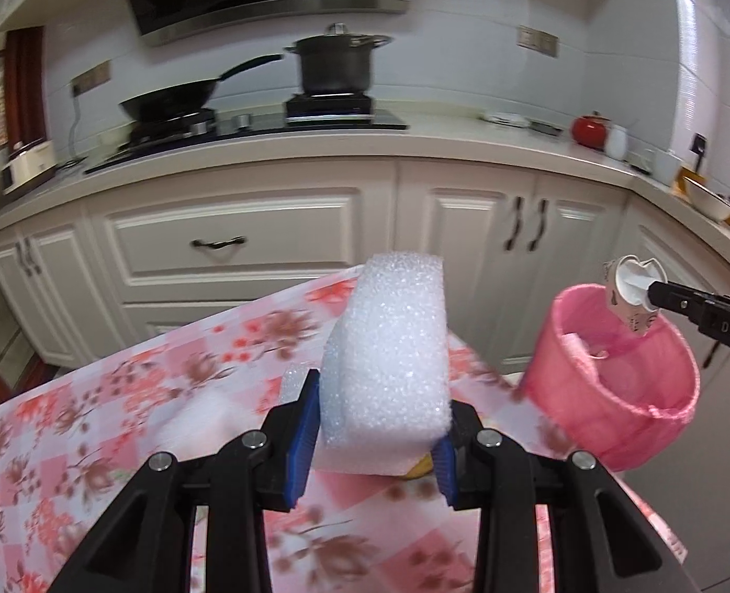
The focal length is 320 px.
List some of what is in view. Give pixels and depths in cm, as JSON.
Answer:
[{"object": "floral tablecloth", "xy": [112, 426], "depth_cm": 26.5}, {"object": "thick white foam block", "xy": [387, 369], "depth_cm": 8.2}, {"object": "bin", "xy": [609, 405], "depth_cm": 22.5}]

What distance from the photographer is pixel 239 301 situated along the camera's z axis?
0.729 m

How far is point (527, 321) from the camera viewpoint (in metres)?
0.819

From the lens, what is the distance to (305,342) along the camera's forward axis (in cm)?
39.0

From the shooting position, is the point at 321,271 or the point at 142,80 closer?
the point at 321,271

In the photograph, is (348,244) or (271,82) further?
(271,82)

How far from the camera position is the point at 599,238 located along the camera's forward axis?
657mm

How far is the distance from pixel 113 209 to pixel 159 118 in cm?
30.2

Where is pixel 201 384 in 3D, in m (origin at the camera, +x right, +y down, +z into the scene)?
(-0.189, 0.101, 0.329)

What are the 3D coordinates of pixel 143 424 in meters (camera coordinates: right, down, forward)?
(-0.248, 0.141, 0.276)

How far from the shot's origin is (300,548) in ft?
0.644

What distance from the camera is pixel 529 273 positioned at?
71.9 cm

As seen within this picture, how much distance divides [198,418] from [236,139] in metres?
0.485

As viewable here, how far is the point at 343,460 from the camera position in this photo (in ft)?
0.363

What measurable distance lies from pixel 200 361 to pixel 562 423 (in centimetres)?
42.7

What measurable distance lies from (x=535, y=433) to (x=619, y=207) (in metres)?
0.665

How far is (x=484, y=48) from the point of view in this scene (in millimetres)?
827

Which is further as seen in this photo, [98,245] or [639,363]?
[98,245]
